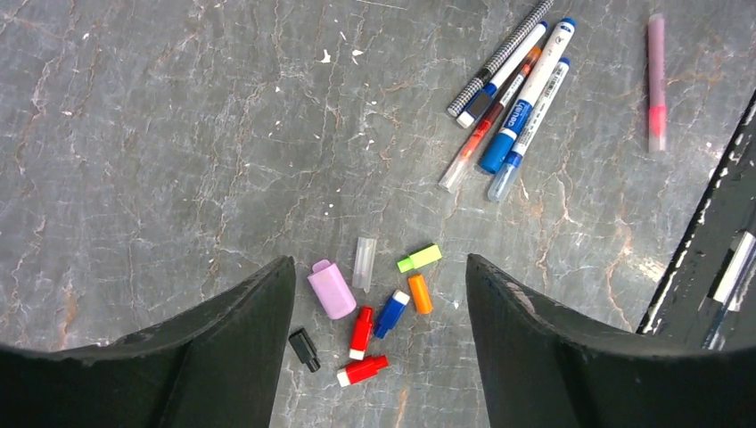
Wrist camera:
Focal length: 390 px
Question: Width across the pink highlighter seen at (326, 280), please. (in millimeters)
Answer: 23 mm

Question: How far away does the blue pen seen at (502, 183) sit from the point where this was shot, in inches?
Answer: 12.4 in

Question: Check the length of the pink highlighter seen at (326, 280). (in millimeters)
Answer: 47 mm

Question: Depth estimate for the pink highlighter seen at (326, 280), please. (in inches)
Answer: 11.5 in

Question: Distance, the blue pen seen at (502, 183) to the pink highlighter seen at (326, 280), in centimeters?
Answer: 16.1 cm

